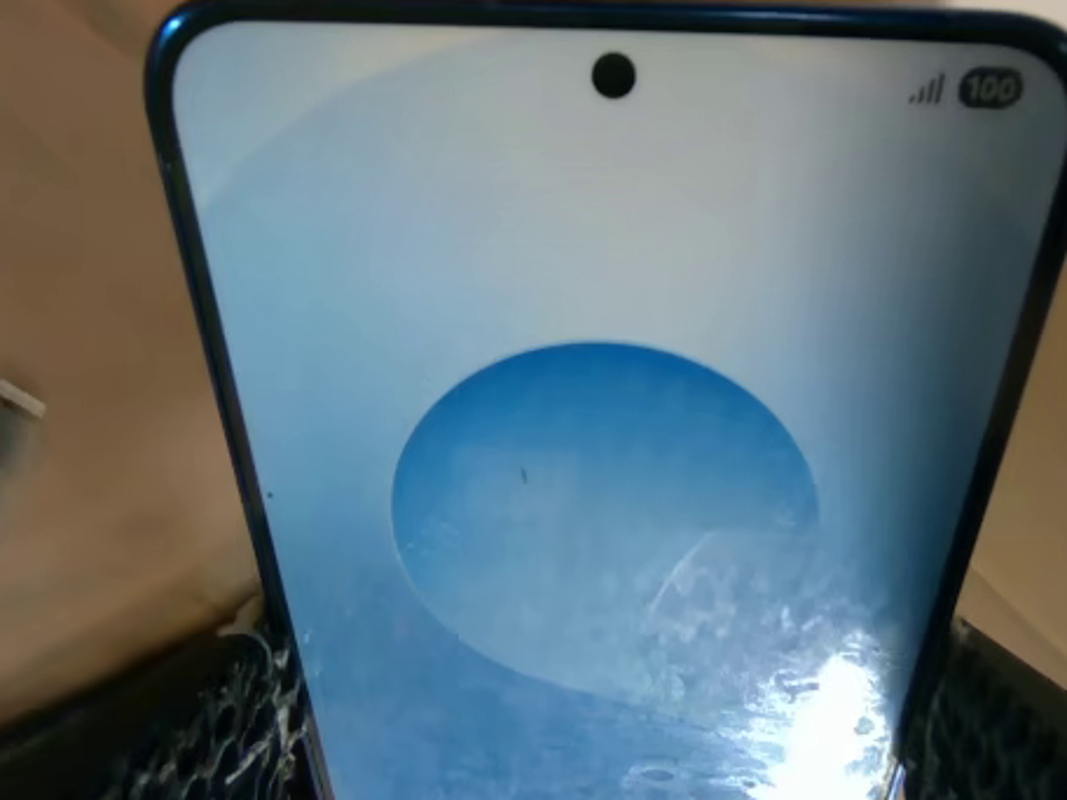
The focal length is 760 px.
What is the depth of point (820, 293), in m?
0.067
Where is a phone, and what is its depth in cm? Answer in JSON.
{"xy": [625, 249], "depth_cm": 6.5}
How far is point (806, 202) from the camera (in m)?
0.063
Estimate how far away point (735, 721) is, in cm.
8.9
